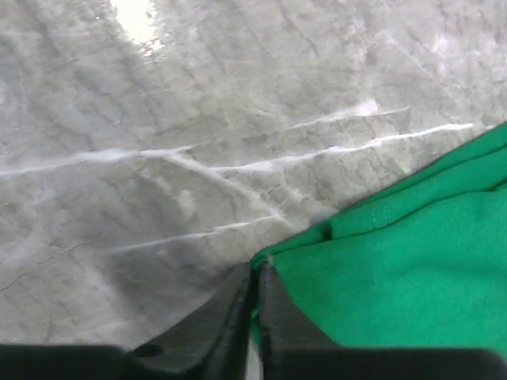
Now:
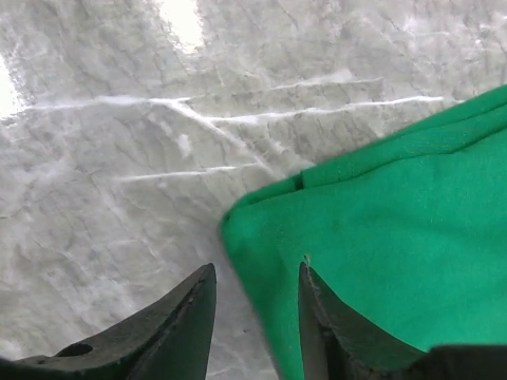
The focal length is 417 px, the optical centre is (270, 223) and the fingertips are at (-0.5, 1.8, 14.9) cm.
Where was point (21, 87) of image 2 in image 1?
out of view
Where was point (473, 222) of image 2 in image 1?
out of view
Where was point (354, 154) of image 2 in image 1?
[387, 197]
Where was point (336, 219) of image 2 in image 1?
[370, 271]
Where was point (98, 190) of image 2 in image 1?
[82, 267]
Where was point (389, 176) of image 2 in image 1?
[427, 220]
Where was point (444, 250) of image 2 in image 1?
[484, 295]
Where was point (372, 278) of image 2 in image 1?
[409, 333]
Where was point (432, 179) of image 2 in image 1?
[474, 220]
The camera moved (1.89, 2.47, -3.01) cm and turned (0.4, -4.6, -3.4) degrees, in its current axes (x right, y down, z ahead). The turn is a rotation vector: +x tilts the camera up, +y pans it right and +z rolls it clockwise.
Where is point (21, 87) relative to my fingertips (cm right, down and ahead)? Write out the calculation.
Same point in image 1: out of view, so can't triangulate
Depth by eye ≈ 14.6 cm
Right of the camera ≈ -8.8 cm
Down from the camera ≈ -4.9 cm
Offset = (right, down, depth) − fingertips = (-8.8, -4.9, 14.6) − (-0.5, 1.8, 14.9) = (-8.3, -6.7, -0.3) cm
Would the fingertips close on that exact spot? no
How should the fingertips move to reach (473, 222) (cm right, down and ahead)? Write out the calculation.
Same point in image 1: out of view, so can't triangulate
Depth by eye ≈ 19.6 cm
Right of the camera = (x − centre x) × depth ÷ focal length = (473 − 270) × 19.6 ÷ 417 = 9.5 cm
Down from the camera = (y − centre y) × depth ÷ focal length = (222 − 223) × 19.6 ÷ 417 = 0.0 cm
Offset = (right, down, depth) − fingertips = (9.5, 0.0, 19.6) − (-0.5, 1.8, 14.9) = (10.0, -1.8, 4.7) cm
Would the fingertips close on that exact spot? no
